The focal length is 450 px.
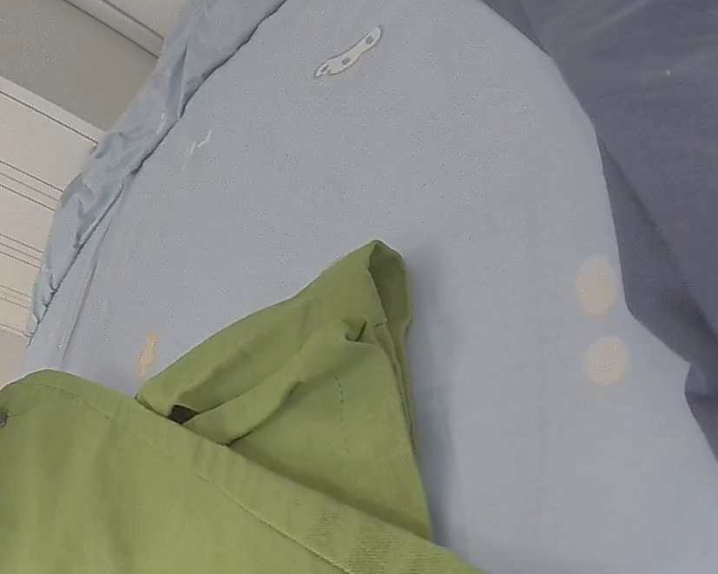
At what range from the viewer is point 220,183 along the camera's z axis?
0.34 metres

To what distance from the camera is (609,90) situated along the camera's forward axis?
0.11m

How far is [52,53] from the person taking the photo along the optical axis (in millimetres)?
1259

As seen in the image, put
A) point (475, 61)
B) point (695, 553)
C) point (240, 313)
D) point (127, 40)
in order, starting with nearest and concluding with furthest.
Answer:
point (695, 553), point (475, 61), point (240, 313), point (127, 40)

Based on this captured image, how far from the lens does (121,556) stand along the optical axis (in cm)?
16.4

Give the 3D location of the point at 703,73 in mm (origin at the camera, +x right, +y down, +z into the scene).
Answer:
(82, -58, 93)

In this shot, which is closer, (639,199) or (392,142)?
(639,199)

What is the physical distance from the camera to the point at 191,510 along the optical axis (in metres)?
0.15

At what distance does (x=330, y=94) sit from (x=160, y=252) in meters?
0.21

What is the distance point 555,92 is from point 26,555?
357 millimetres

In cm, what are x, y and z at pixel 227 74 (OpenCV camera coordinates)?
(-15.7, -26.3, 53.9)

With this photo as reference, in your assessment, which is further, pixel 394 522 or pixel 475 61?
pixel 475 61

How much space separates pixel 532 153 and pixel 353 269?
65mm

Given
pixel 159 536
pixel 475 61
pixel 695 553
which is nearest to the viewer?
pixel 695 553

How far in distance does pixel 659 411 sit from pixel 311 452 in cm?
9.1

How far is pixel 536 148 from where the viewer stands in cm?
13.5

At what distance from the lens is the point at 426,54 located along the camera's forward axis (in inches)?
8.42

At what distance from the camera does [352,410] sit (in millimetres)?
117

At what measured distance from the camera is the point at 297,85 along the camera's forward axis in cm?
32.0

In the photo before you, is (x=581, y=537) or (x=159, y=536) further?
(x=159, y=536)

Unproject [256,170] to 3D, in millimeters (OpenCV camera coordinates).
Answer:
(-65, -76, 294)

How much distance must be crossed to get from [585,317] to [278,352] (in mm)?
94

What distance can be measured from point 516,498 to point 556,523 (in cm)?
1.1
